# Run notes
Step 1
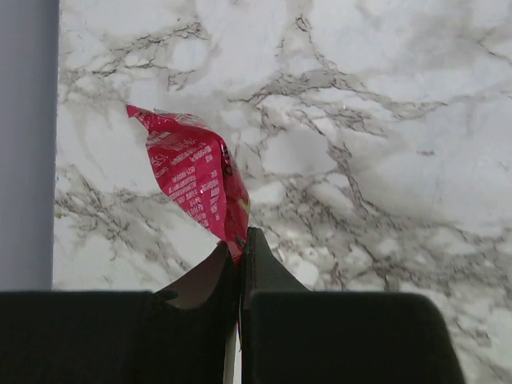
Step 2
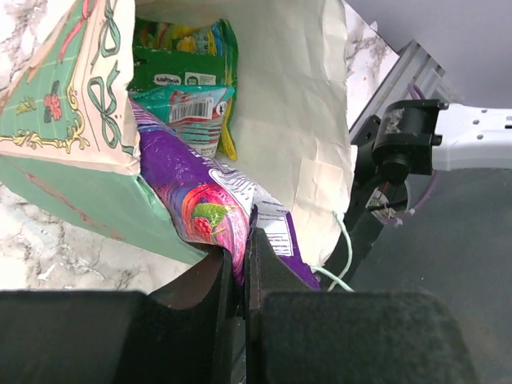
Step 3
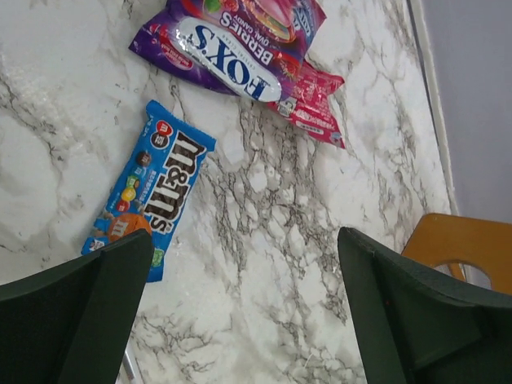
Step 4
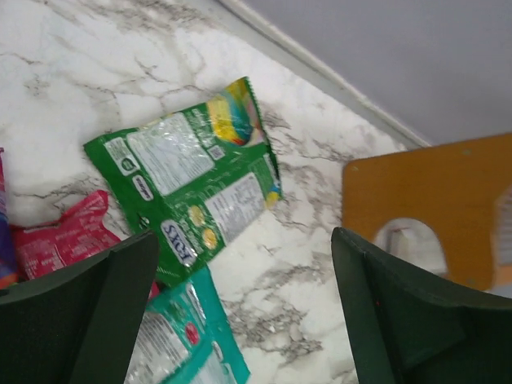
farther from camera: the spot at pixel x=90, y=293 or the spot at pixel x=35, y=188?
That's the spot at pixel x=35, y=188.

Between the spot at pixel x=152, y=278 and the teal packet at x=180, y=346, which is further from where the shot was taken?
The teal packet at x=180, y=346.

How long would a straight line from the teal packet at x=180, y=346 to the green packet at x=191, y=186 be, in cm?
It's about 12.9 cm.

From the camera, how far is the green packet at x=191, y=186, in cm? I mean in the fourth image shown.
Looks like 27.5 cm.

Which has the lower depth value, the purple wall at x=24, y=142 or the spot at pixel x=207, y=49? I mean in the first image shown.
Going with the spot at pixel x=207, y=49.

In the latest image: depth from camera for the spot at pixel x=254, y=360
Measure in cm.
About 33.5 cm from the camera.

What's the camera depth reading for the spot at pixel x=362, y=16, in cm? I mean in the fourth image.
Roughly 34.2 cm from the viewpoint.

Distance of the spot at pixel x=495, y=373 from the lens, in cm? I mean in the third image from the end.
I'd estimate 48.9 cm.

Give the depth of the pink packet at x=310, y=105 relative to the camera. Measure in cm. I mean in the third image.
It's roughly 31.8 cm from the lens.

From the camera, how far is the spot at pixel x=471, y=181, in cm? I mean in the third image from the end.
The camera is 56.8 cm from the spot at pixel x=471, y=181.

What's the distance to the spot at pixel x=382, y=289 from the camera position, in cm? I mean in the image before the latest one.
Somewhere near 9.7 cm.

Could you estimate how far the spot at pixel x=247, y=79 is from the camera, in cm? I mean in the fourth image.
Close to 31.9 cm.

